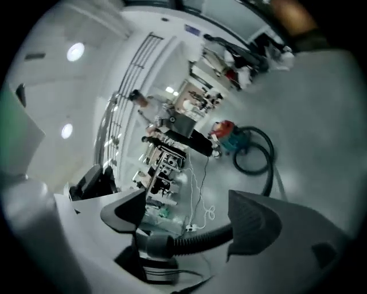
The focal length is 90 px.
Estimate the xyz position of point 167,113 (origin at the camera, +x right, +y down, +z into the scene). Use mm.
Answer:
(-265, -499, 1196)

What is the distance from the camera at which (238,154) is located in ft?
3.38

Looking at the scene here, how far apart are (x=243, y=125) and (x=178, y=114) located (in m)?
1.06

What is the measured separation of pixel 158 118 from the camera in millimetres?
1103

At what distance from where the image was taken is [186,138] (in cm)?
139.3

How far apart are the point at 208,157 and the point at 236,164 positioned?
829 millimetres

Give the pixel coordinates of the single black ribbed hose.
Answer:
(206, 236)

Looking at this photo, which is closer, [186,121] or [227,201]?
[227,201]

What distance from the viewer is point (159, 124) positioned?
1.10m

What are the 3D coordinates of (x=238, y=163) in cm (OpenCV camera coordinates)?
(65.3, 19.4, 96.4)

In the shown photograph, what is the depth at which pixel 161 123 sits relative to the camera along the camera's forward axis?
3.696 ft

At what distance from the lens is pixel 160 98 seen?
130.9 cm

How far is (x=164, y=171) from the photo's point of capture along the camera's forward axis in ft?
13.87

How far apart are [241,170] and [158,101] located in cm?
150.8

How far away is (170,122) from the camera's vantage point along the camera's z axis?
3.952 ft

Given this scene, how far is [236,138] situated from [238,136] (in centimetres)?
3.4
